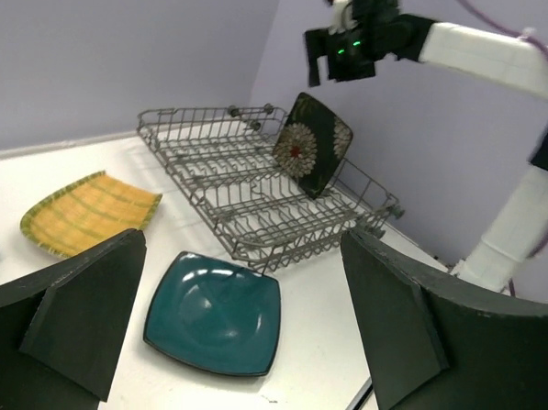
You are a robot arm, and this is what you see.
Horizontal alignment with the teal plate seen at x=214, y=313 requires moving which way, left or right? left
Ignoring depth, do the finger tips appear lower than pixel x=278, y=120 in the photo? yes
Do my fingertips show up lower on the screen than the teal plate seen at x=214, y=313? no
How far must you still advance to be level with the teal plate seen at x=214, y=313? approximately 10.8 cm
